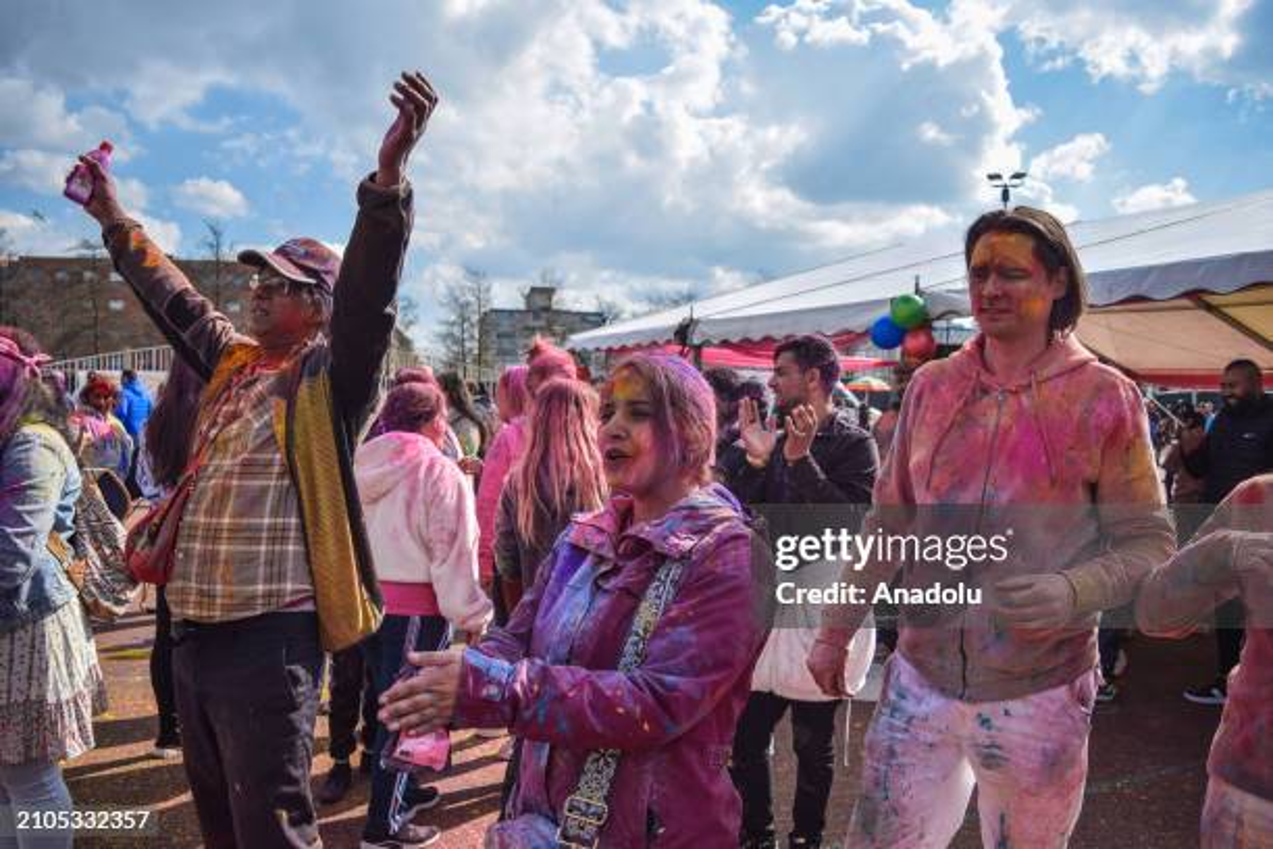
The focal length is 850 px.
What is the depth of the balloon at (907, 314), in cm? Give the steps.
Opposite edges: (889, 311), (929, 312)
Real size ≈ 25.6 cm
Size in pixels = √((929 - 889)² + (312 - 311)²) = 40 px
Depth = focal length · real size / size in pixels = 850 · 25.6 / 40 = 544.0 cm
